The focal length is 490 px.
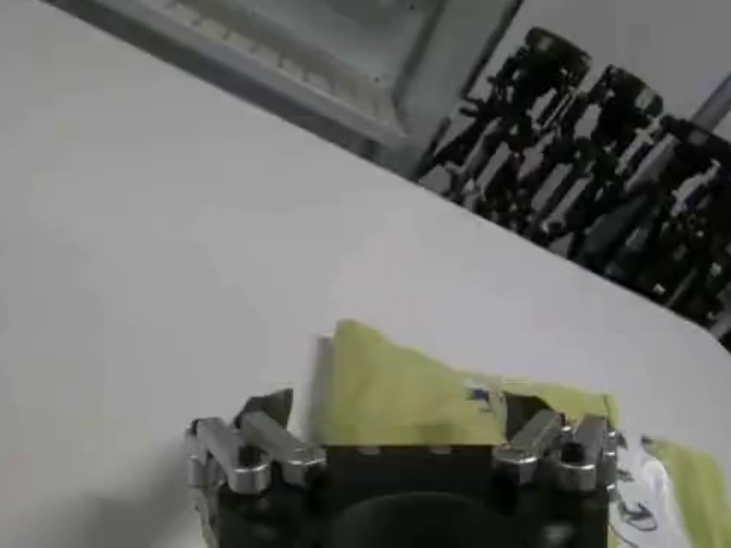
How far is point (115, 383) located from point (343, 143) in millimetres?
1232

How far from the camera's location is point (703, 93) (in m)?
1.693

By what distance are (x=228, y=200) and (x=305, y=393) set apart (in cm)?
18.1

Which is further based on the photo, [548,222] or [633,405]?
[548,222]

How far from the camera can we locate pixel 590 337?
52.8 centimetres

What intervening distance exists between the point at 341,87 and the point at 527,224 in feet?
2.021

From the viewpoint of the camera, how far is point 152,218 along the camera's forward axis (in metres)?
0.312

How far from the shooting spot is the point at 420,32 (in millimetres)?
1289

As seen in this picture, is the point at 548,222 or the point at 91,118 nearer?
the point at 91,118

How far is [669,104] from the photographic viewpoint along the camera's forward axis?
1.708 meters

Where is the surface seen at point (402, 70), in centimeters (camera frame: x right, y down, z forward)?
(10.0, -54.5, 132.2)

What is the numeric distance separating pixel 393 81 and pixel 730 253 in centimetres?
109.1

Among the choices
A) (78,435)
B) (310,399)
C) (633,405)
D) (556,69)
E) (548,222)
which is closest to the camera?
(78,435)

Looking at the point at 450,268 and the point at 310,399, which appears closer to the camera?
the point at 310,399

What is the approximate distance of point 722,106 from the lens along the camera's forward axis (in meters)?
1.697

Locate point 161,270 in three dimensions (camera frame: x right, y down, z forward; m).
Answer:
(-0.116, -0.002, 0.279)

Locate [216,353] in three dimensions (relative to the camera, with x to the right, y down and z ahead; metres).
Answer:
(-0.076, 0.041, 0.252)

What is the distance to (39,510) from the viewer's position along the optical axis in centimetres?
16.0

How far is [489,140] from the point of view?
1188 millimetres

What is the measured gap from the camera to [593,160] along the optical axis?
130.2cm

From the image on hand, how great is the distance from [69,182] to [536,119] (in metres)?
1.036

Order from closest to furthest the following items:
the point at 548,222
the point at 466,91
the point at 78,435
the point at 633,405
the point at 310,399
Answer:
the point at 78,435, the point at 310,399, the point at 633,405, the point at 466,91, the point at 548,222

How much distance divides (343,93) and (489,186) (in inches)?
15.86
